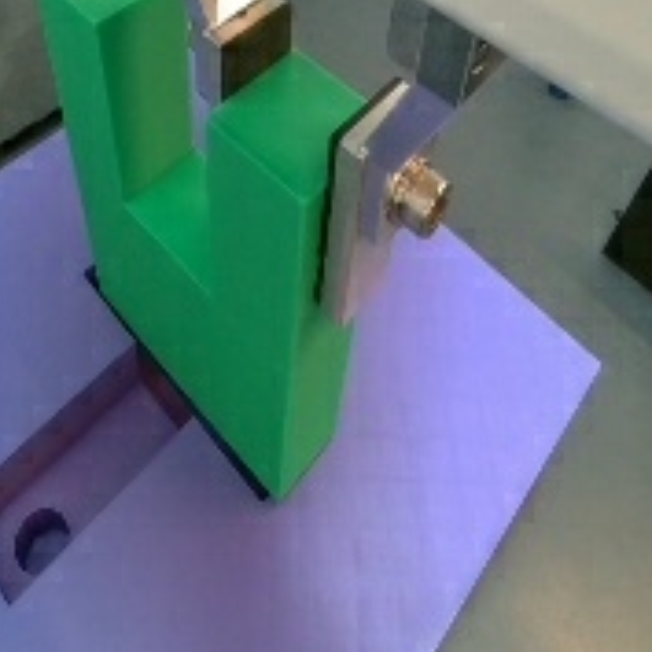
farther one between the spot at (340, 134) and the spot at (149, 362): The spot at (149, 362).
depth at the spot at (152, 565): 7.0 in.
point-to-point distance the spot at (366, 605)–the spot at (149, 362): 4.2 in.
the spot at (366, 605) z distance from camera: 7.2 in.
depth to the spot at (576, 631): 9.7 in.
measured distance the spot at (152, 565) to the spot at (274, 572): 1.5 in.
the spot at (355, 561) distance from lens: 7.4 in.
